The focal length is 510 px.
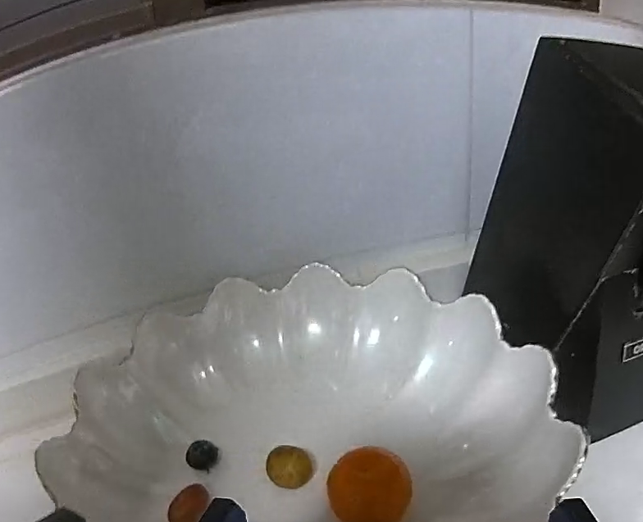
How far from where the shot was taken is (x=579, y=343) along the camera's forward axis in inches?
10.03

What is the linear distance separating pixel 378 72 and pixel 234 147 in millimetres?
109

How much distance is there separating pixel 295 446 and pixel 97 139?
0.235 meters

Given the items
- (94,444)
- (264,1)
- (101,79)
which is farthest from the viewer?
(264,1)

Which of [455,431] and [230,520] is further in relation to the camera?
[455,431]

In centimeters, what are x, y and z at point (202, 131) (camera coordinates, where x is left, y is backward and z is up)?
(7.9, -32.2, 8.7)

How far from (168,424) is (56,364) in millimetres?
118

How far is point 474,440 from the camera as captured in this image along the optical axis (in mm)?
266

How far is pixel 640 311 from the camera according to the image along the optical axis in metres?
0.242

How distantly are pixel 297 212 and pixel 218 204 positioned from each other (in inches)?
2.26

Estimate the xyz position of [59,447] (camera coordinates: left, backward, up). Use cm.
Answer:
(15.1, -24.3, -9.5)

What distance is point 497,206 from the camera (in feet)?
1.044

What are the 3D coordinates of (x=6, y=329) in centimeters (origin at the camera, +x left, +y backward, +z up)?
(24.4, -33.4, -3.9)

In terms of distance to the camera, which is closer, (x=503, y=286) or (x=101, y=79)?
(x=101, y=79)

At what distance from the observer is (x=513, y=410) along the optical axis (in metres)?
0.255

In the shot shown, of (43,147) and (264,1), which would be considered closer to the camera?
(43,147)

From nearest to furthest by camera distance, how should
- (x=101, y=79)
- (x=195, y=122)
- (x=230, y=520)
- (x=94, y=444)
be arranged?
(x=230, y=520) < (x=94, y=444) < (x=101, y=79) < (x=195, y=122)

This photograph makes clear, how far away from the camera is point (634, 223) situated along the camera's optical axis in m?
0.199

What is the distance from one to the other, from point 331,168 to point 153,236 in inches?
5.23

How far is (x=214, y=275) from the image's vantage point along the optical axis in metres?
0.371

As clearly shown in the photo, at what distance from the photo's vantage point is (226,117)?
0.322 m

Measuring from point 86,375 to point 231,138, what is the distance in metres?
0.176

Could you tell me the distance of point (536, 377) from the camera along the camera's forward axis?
249 millimetres
